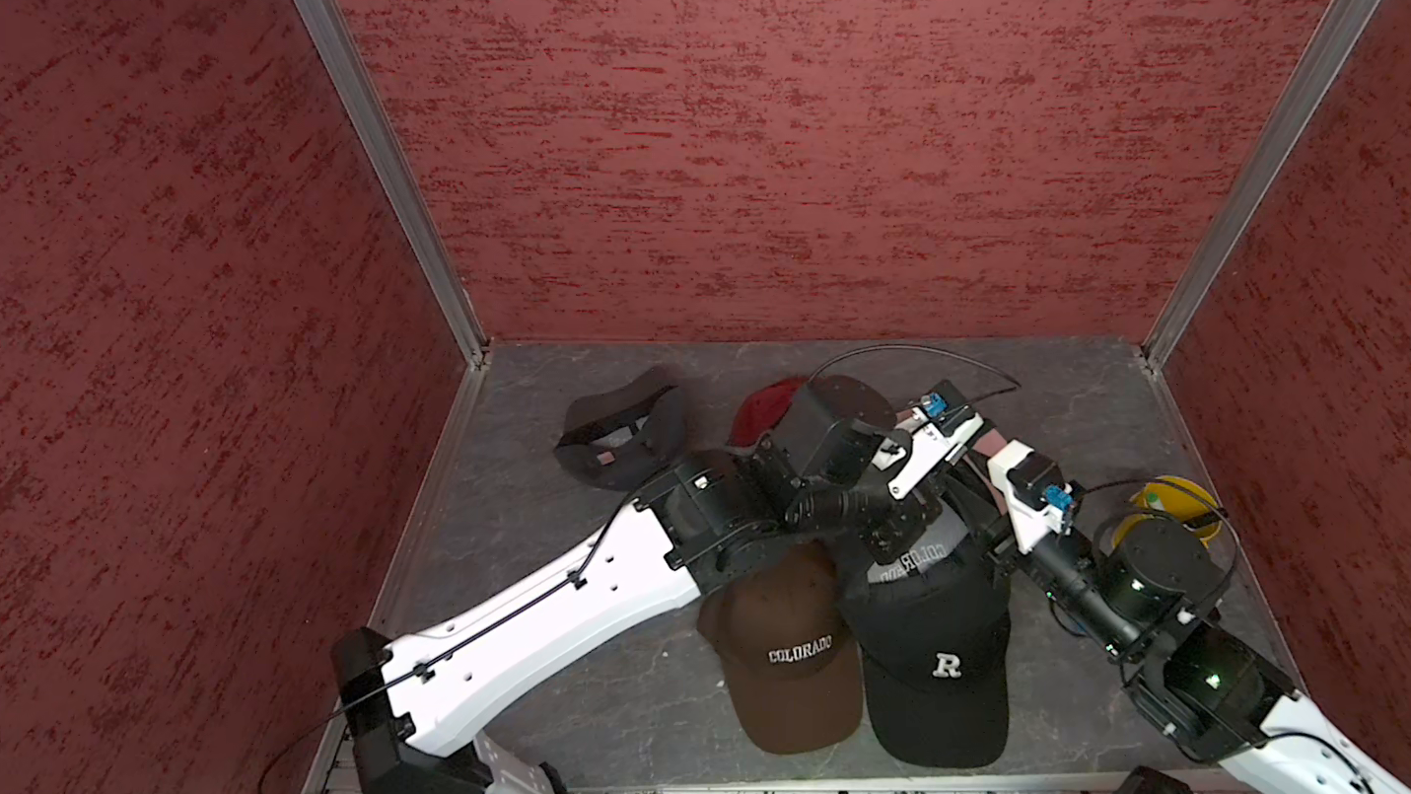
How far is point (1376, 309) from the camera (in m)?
0.814
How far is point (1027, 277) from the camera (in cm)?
114.8
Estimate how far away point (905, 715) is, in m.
0.845
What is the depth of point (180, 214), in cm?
66.3
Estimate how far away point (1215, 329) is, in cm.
112.2
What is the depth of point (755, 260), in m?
1.122
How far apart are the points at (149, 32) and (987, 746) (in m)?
1.091
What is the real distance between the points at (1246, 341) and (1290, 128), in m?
0.289
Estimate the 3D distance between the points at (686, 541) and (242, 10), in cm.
76.4
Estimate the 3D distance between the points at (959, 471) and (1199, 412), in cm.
74.3
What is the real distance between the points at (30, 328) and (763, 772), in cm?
76.6
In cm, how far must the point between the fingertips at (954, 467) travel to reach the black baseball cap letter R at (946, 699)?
34.7
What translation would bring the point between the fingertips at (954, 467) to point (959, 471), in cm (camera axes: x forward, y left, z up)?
-2.5, 0.2, -0.3
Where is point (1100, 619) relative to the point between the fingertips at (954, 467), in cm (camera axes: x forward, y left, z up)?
-11.1, -8.6, -10.9
